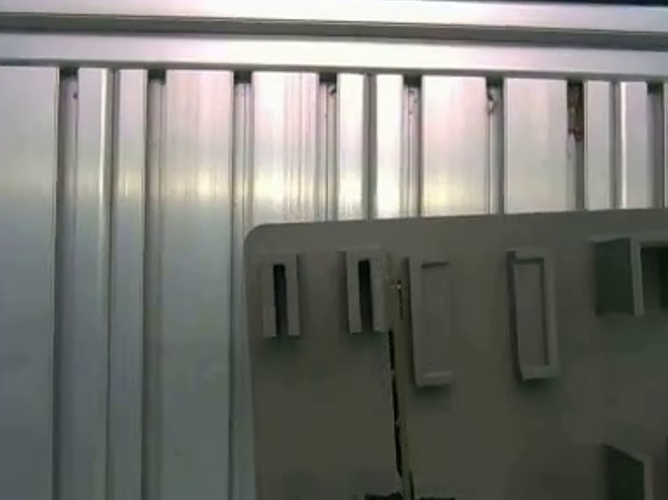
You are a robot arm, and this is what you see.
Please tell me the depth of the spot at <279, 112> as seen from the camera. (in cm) 33
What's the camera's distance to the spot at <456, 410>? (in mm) 311
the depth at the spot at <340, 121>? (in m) 0.33
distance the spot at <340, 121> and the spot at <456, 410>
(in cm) 14
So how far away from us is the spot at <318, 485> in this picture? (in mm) 308
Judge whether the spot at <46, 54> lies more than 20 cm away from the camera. Yep.
